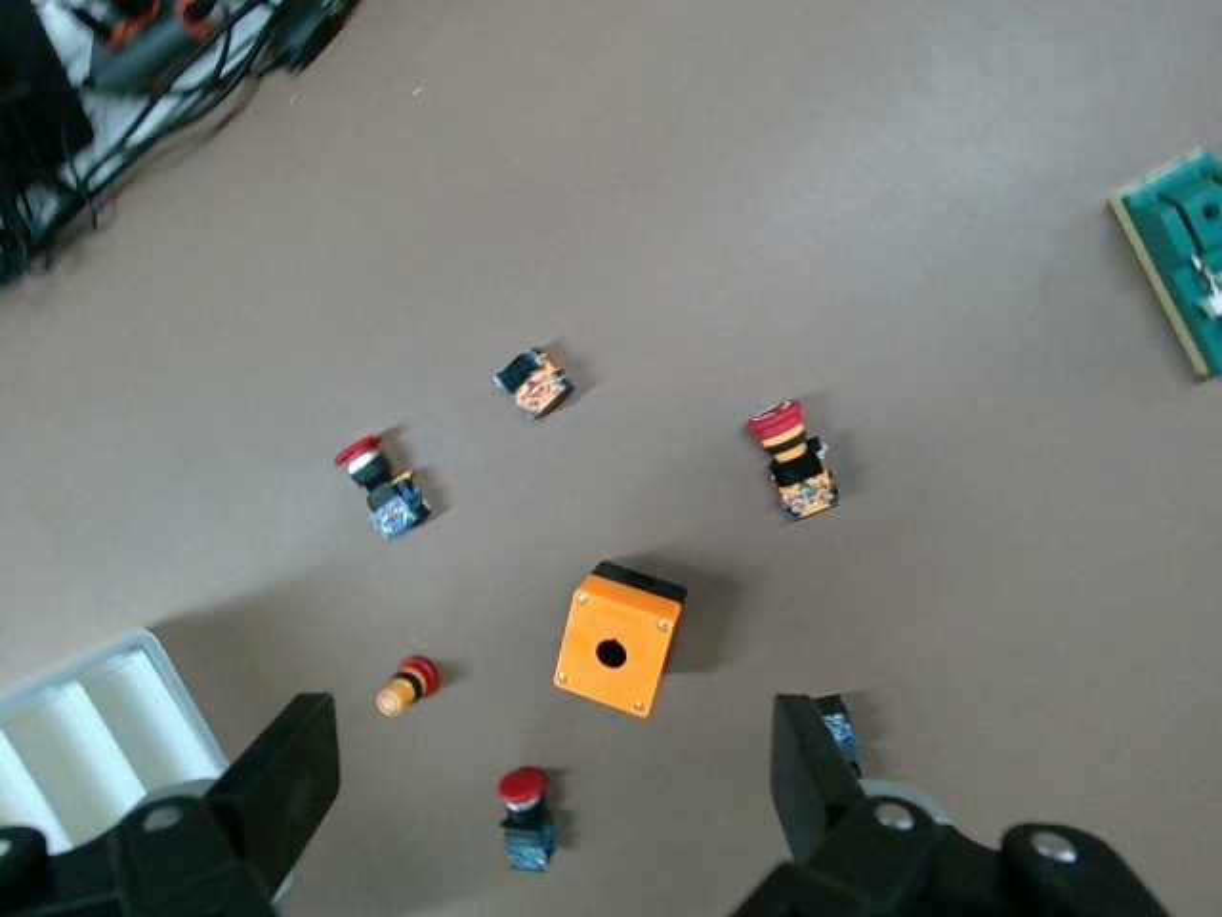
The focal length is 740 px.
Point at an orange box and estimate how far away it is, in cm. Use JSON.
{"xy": [621, 640], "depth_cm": 50.6}
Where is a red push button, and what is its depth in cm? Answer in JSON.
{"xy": [524, 814], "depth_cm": 60.5}
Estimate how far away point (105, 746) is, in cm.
62.6
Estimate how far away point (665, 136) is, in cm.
49.0
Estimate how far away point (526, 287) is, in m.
0.536
